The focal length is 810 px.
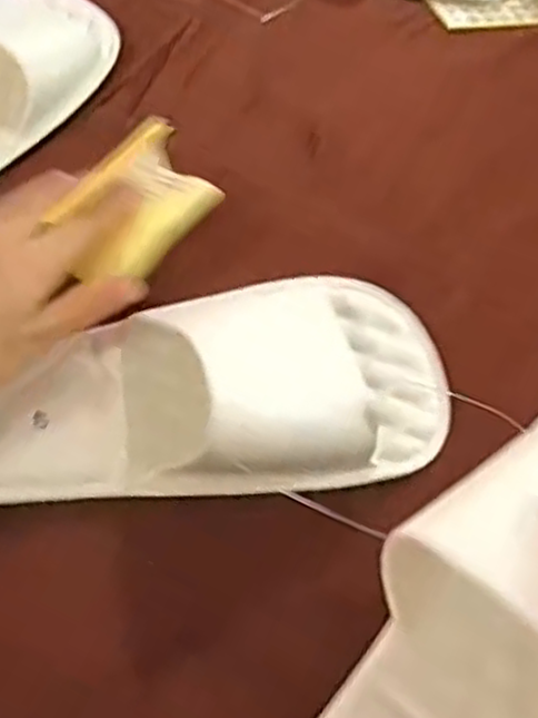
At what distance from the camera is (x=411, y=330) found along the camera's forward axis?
0.42m

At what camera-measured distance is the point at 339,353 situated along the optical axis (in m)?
0.38

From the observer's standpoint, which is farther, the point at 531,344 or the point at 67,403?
the point at 531,344

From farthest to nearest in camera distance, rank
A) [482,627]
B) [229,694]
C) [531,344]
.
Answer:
1. [531,344]
2. [229,694]
3. [482,627]

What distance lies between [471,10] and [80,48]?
32.8 cm

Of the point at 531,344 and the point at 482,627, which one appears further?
the point at 531,344

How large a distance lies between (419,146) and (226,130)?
134 millimetres

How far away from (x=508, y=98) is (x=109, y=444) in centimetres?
41.2

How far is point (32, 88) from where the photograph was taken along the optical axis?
0.49 m

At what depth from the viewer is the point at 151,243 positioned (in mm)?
412

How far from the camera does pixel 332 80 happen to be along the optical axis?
59.8 centimetres

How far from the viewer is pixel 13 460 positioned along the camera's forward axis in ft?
1.18

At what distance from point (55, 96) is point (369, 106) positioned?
22.3 cm

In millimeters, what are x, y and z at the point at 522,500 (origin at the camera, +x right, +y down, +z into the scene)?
(90, 50, 299)

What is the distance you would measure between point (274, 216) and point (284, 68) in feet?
0.54

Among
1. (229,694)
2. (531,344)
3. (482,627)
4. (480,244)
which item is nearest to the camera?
(482,627)

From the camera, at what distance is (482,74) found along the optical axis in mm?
623

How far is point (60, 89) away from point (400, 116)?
23.8cm

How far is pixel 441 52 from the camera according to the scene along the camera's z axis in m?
0.64

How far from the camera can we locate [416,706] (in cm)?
29.9

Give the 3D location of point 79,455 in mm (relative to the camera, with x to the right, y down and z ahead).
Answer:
(-88, 44, 371)

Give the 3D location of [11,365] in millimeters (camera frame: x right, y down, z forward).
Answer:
(-117, 3, 359)
